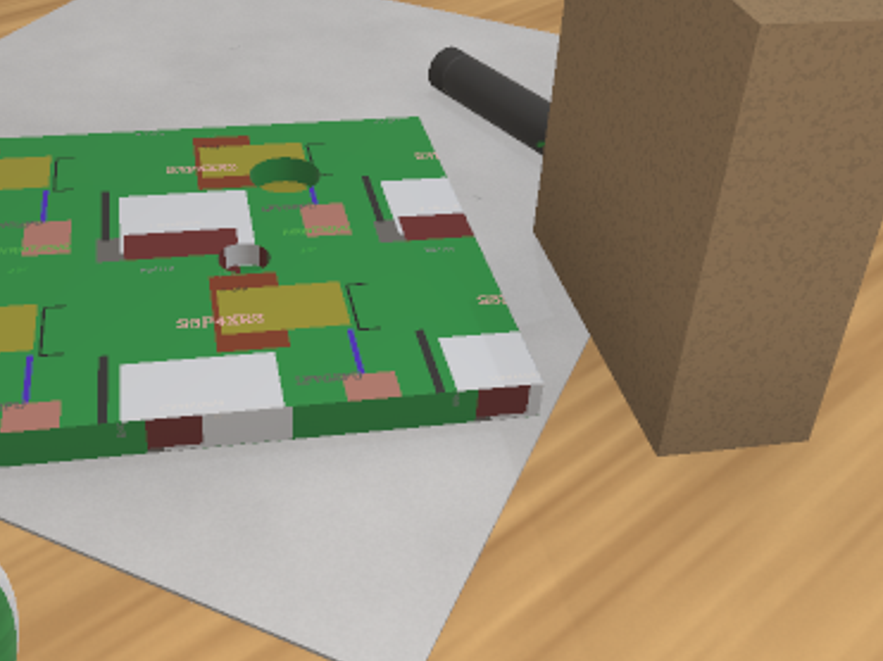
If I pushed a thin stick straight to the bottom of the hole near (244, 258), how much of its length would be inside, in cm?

0.6 cm

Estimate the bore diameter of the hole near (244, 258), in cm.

1.2 cm

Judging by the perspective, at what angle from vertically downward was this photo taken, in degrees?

53 deg

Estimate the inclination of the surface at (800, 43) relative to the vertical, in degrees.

0 deg

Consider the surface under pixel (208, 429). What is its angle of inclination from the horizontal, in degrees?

90 deg

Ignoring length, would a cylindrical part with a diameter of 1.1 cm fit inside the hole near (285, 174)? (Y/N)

Y

